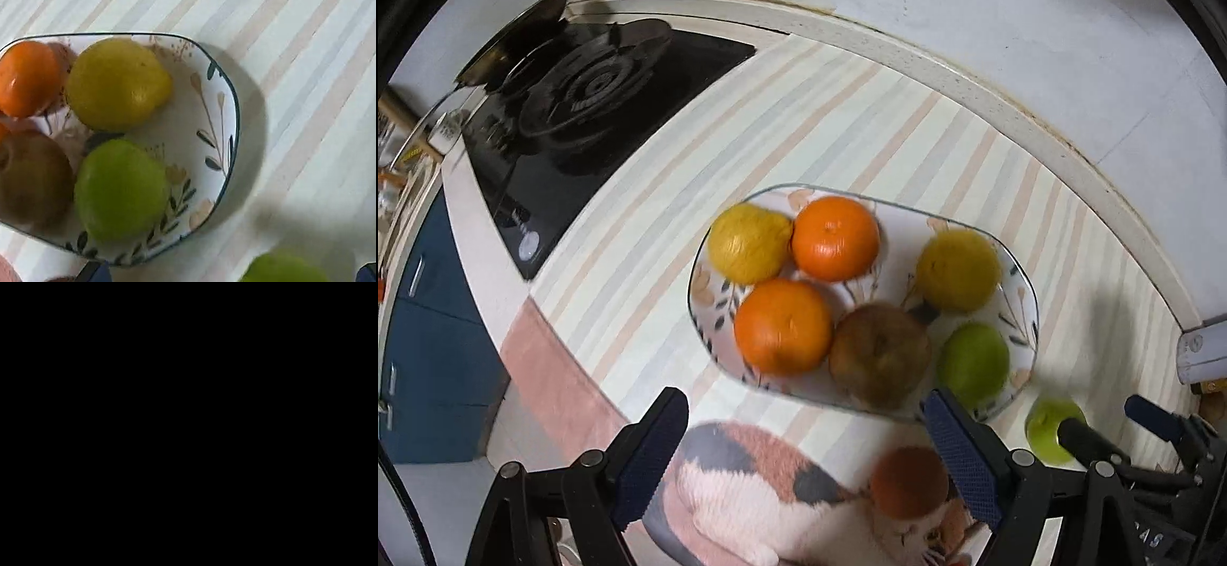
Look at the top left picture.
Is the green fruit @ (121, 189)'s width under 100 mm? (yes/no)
yes
